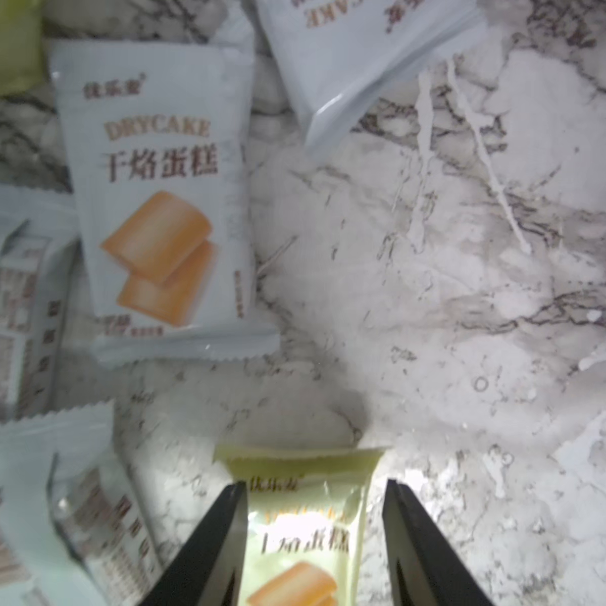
Going by the hand-eye camera, the hand must shift toward the yellow-green packet at <302, 536> down.
The yellow-green packet at <302, 536> is at a depth of 10.4cm.
